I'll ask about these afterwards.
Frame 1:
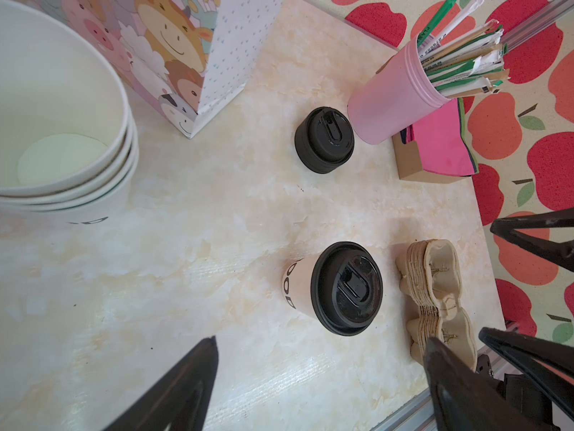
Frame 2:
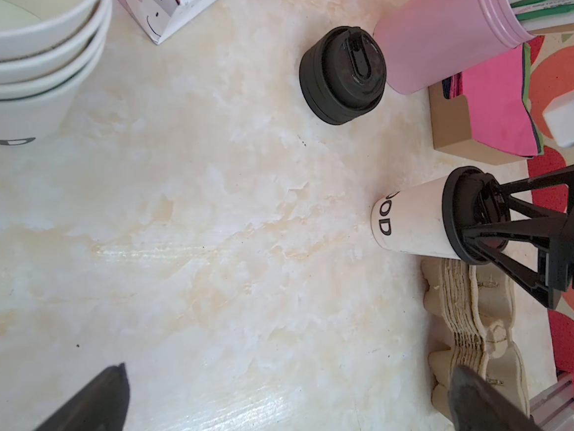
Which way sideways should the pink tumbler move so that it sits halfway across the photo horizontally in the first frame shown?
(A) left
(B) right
(A)
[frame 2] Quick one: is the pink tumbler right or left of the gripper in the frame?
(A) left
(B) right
(B)
